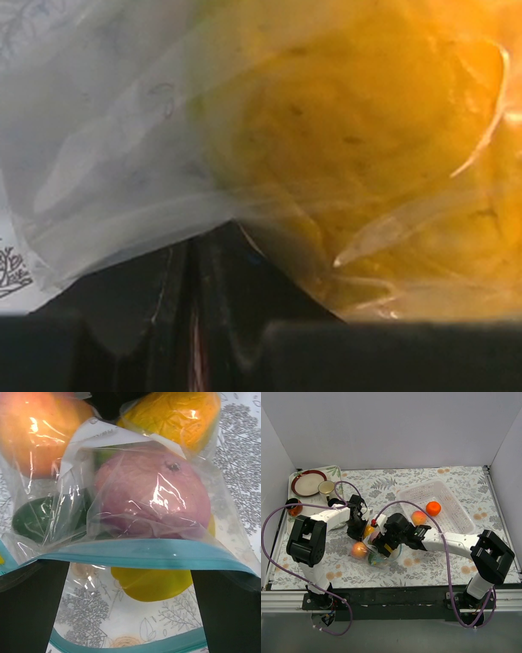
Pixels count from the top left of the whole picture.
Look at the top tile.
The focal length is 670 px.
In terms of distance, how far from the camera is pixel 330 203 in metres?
0.103

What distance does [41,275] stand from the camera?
0.161 metres

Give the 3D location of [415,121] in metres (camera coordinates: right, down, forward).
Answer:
(0.021, -0.010, 0.094)

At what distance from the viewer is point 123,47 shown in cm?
11.5

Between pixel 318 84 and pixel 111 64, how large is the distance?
0.141 ft

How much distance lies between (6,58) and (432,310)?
3.30 inches

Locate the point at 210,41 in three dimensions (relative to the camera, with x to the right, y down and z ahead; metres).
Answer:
(-0.007, -0.023, 0.098)

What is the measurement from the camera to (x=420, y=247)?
104 mm

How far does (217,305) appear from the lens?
0.276 ft

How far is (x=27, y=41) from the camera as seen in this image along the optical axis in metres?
0.113

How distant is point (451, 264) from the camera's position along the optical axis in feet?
0.346

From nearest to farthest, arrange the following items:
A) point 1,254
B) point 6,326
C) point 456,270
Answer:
point 6,326
point 456,270
point 1,254

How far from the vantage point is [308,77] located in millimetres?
94

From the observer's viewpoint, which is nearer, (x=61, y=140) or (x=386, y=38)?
(x=386, y=38)

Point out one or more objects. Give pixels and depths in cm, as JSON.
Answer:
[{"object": "zip-top bag", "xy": [94, 47], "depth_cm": 11.5}]

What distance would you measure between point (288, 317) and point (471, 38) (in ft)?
0.142

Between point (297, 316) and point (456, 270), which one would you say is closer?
point (297, 316)

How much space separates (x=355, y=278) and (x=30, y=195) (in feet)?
0.236
